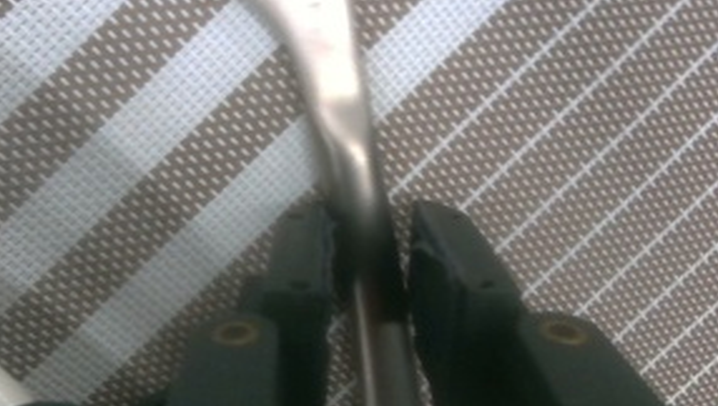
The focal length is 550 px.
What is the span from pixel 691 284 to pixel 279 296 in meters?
0.111

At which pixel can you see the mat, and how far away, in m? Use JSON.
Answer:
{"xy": [606, 96], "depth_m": 0.117}

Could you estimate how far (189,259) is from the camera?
0.104 metres

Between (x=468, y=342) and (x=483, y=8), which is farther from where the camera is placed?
(x=483, y=8)

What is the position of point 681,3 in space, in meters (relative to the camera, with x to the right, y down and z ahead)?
(0.065, -0.041, 0.116)

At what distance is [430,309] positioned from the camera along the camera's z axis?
8.4 cm

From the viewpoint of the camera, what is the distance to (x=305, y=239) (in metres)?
0.082

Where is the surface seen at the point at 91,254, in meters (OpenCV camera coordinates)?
(-0.050, 0.010, 0.099)

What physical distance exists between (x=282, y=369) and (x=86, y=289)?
0.054m

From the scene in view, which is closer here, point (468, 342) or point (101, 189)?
point (468, 342)

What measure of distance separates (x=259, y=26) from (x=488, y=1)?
0.044m

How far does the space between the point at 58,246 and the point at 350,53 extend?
0.064 metres

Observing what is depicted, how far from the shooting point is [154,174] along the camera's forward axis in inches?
3.87

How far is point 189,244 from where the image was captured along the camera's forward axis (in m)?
0.103

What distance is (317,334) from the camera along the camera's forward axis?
70 mm

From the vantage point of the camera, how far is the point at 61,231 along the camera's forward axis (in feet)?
0.316

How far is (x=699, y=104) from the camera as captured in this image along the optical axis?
123 millimetres

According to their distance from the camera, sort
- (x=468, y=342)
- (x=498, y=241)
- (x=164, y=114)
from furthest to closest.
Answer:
(x=498, y=241) > (x=164, y=114) > (x=468, y=342)
